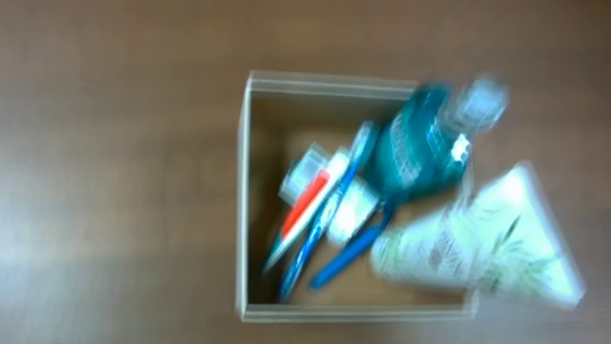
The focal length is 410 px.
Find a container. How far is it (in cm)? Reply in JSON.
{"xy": [304, 107], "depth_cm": 36.7}
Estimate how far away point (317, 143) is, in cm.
42.9
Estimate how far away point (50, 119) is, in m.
0.405
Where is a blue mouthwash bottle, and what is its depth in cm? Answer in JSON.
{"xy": [423, 151], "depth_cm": 31.3}
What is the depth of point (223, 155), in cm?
41.8
